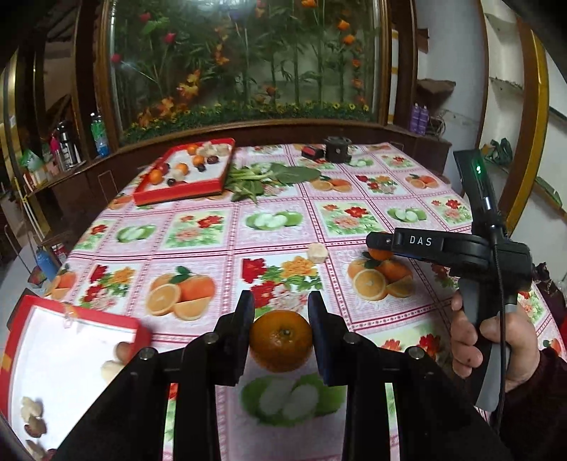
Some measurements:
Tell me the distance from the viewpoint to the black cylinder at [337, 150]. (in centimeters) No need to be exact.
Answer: The camera is 49 cm from the black cylinder at [337, 150].
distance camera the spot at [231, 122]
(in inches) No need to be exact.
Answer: Roughly 44 in.
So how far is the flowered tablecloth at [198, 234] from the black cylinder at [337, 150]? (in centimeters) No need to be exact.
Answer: I'd say 38 cm.
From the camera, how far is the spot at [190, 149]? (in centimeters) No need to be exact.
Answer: It's roughly 55 cm from the lens.
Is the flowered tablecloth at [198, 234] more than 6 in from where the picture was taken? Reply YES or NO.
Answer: YES
